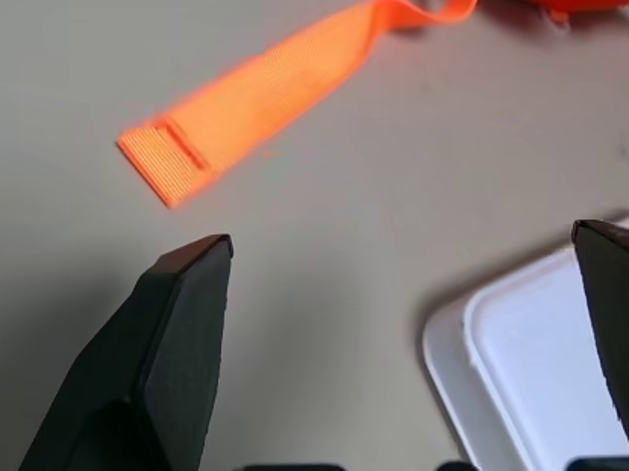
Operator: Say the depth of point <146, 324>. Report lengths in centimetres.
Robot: approximately 9.1 centimetres
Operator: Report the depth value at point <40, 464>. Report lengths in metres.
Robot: approximately 0.072 metres
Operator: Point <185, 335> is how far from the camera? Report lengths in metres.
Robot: approximately 0.098 metres
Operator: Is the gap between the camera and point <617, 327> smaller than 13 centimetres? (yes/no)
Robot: yes
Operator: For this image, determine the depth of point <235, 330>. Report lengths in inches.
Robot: approximately 7.0 inches
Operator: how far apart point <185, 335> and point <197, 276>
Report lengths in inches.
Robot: approximately 0.5 inches
